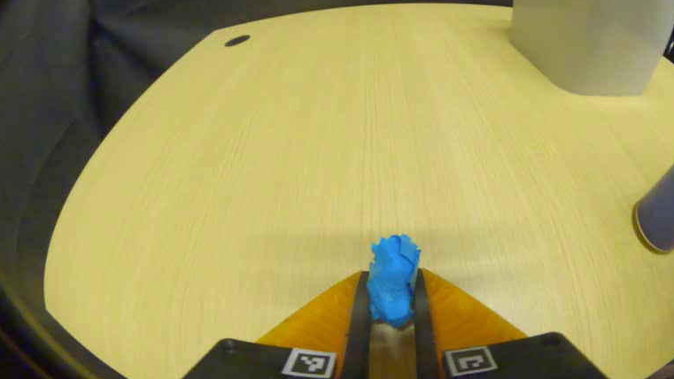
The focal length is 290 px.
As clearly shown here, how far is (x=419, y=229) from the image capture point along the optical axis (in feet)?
0.592

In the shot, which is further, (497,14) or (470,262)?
(497,14)

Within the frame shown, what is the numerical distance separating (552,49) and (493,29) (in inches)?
7.58

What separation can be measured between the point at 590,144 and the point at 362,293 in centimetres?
25.9

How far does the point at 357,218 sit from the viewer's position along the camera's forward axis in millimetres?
196

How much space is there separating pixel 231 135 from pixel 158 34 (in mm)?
753

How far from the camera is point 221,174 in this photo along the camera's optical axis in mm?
250

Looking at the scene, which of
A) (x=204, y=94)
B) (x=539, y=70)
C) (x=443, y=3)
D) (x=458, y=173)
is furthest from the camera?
(x=443, y=3)

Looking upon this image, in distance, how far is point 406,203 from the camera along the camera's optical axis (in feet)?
0.644

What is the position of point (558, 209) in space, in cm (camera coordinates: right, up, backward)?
(16.0, -2.3, -16.2)

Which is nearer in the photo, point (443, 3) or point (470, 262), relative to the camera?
point (470, 262)

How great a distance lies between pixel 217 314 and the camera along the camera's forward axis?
16.5 centimetres

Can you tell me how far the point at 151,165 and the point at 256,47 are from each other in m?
0.328

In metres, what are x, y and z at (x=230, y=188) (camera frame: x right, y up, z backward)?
(-0.093, -0.001, -0.237)

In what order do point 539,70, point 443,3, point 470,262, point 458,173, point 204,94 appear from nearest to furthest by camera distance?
point 470,262 → point 458,173 → point 539,70 → point 204,94 → point 443,3

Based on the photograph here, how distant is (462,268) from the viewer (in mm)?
156

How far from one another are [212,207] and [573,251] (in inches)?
10.99

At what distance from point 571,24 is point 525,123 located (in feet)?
0.547

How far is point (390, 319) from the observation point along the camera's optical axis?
0.112 m

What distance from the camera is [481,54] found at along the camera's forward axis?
32.2cm

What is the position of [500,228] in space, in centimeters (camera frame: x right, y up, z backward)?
(10.8, -3.3, -16.7)

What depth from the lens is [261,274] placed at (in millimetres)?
181
